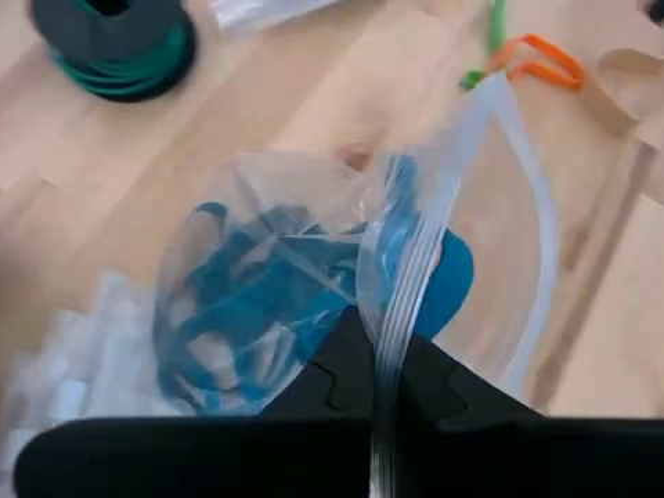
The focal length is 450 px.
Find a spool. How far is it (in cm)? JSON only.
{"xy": [122, 42], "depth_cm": 19.7}
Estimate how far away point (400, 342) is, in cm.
8.5
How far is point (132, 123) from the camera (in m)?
0.223
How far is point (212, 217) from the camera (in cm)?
21.1
